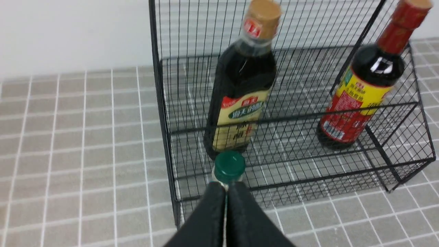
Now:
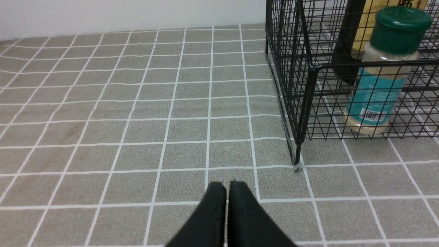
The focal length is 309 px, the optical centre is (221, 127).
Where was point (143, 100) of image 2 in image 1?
[55, 172]
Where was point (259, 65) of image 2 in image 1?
[154, 122]
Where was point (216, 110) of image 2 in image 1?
[120, 178]
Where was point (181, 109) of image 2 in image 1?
[91, 180]
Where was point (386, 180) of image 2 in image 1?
hidden
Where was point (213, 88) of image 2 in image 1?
[116, 153]
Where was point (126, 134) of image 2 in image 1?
[46, 213]
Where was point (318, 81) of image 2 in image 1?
[199, 140]
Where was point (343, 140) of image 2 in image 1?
hidden
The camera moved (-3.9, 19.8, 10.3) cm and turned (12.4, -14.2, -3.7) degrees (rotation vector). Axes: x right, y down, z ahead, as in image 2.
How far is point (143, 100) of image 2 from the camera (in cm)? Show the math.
Same point in image 1: (55, 172)
Lens distortion: small
Without the rotation = (55, 172) rotated by (-12.4, 14.2, 3.7) degrees = (134, 228)
Parallax in y = 228 − 100 = 128 px
Pixels from centre = 228 − 127 = 101 px
Depth = (focal length × move down − pixels from centre × move ahead) ÷ parallax = (309 × 19.8 − 101 × 10.3) ÷ 128 = (6118.2 − 1040.3) ÷ 128 = 5077.9 ÷ 128 = 39.7 cm
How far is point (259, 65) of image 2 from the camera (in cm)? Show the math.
Same point in image 1: (154, 122)
Lens distortion: small
Without the rotation = (154, 122) rotated by (-12.4, 14.2, 3.7) degrees = (230, 188)
Parallax in y = 188 − 65 = 123 px
Pixels from centre = 188 − 127 = 61 px
Depth = (focal length × move down − pixels from centre × move ahead) ÷ parallax = (309 × 19.8 − 61 × 10.3) ÷ 123 = (6118.2 − 628.3) ÷ 123 = 5489.9 ÷ 123 = 44.6 cm
